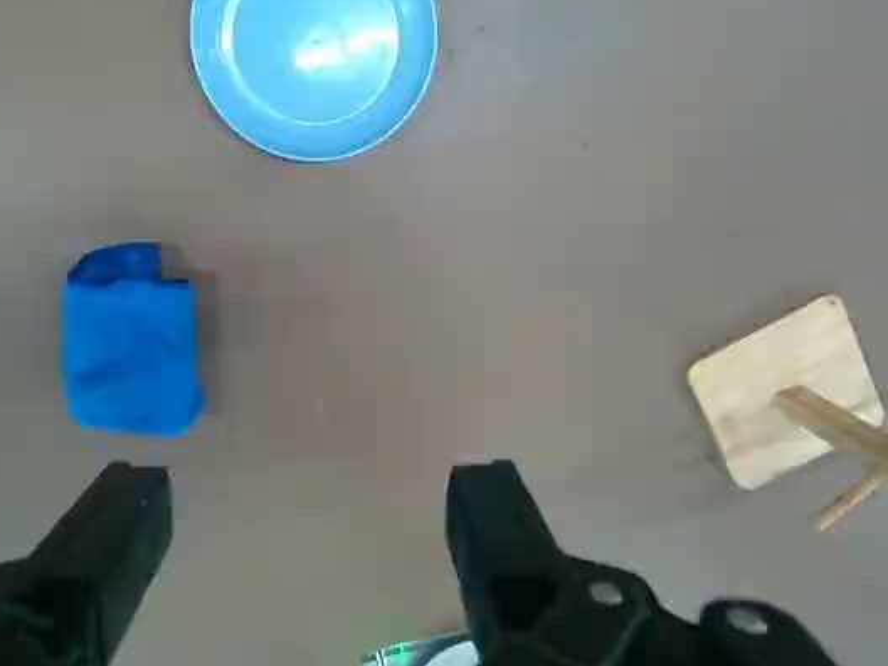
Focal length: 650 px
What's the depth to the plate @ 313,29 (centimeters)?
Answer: 53.3
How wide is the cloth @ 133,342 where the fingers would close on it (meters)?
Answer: 0.117
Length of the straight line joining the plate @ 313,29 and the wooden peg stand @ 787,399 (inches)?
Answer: 22.0
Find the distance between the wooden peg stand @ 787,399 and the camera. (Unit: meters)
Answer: 0.619
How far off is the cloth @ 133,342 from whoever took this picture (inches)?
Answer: 22.1
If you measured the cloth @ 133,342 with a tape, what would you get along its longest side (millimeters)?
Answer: 170
